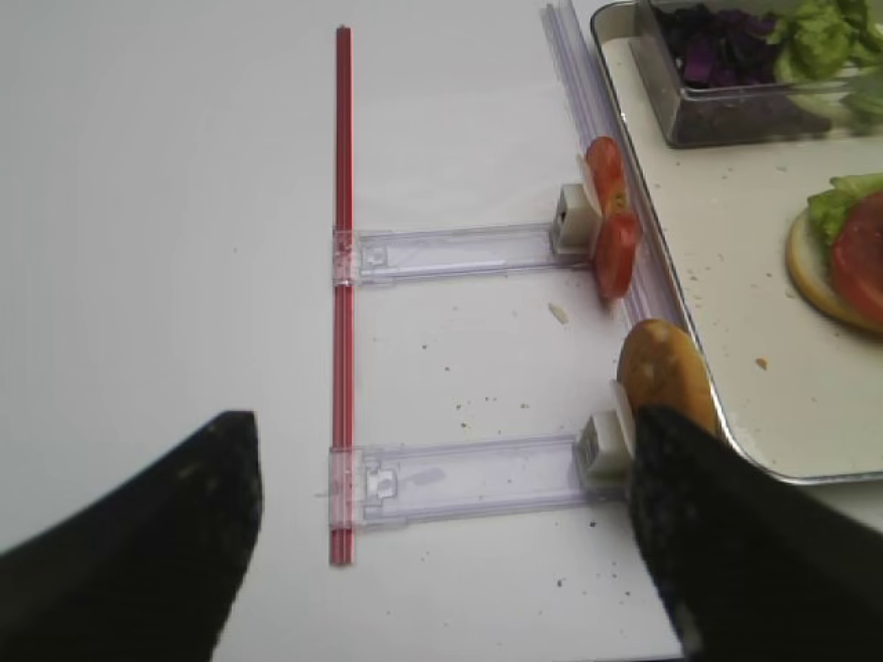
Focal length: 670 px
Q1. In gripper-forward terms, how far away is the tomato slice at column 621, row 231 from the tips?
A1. around 233 mm

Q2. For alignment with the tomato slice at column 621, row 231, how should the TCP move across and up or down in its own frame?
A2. right by 93 mm / down by 24 mm

